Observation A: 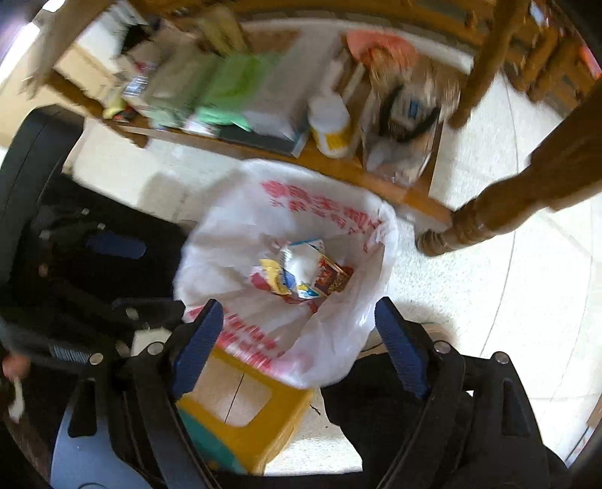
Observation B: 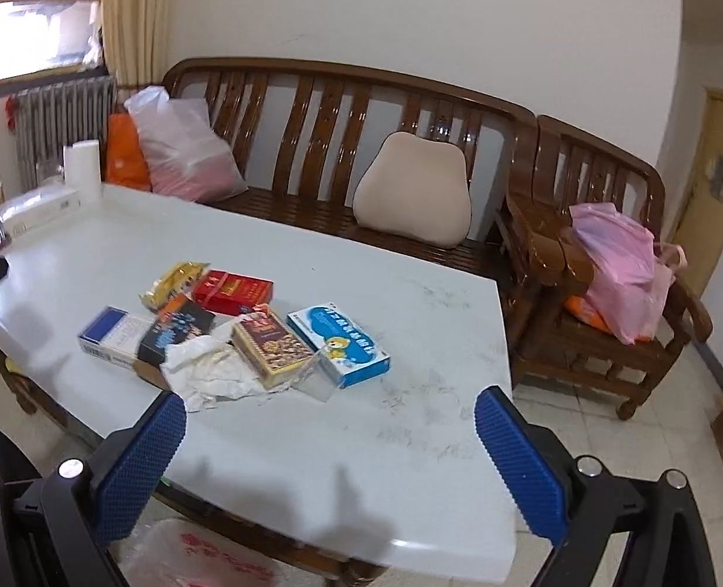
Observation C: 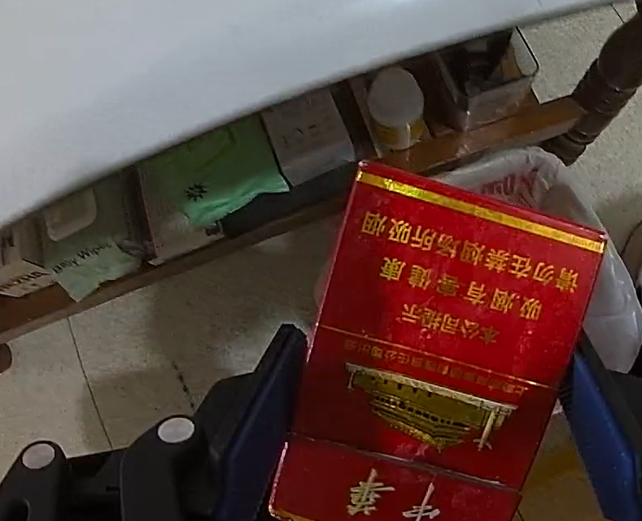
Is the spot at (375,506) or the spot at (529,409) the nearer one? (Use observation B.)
spot at (375,506)
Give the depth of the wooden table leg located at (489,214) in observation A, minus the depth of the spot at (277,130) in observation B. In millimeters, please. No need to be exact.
-1227
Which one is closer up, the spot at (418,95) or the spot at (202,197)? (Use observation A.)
spot at (418,95)
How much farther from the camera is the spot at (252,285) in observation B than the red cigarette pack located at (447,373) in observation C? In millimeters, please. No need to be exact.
321
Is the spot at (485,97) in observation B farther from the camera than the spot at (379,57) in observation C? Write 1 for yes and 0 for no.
1
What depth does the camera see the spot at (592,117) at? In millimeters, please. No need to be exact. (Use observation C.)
446
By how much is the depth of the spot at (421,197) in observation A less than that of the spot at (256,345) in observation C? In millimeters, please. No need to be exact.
367
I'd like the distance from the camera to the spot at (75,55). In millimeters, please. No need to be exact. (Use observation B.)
1092
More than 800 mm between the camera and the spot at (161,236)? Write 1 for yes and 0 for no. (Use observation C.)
0
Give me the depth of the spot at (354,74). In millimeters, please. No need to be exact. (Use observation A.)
328
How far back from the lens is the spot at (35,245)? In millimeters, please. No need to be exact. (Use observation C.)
432
